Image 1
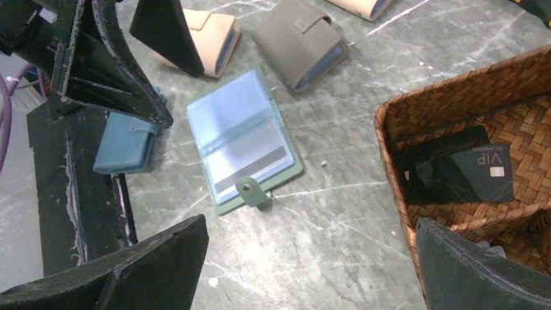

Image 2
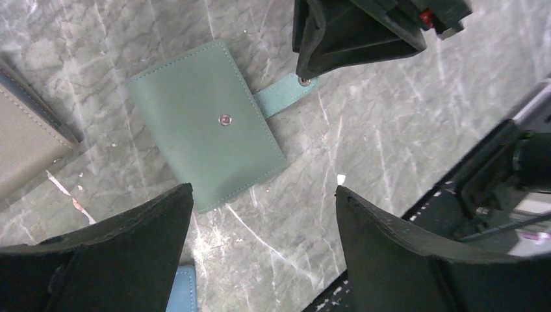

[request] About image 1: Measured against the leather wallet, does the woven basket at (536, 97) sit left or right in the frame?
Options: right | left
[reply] right
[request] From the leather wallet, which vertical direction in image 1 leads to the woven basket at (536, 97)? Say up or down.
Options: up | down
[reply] down
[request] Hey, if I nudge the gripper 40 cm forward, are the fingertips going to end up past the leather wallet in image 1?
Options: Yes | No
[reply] Yes
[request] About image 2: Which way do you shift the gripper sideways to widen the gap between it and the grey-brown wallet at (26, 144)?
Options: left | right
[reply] right
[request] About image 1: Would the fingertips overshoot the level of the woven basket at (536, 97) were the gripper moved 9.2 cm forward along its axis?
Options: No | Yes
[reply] No
